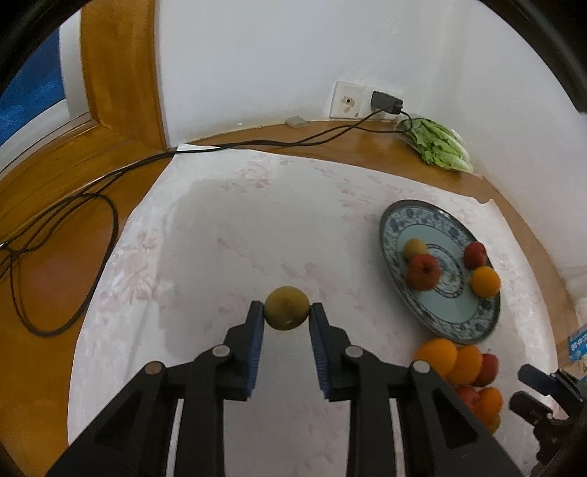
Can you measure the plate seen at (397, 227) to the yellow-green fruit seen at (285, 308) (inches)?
Roughly 6.5 inches in a straight line.
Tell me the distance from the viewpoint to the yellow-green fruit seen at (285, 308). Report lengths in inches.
4.3 inches from the camera.
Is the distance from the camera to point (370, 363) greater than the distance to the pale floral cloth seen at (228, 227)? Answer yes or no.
no
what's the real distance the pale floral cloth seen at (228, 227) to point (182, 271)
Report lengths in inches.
Roughly 2.3 inches.
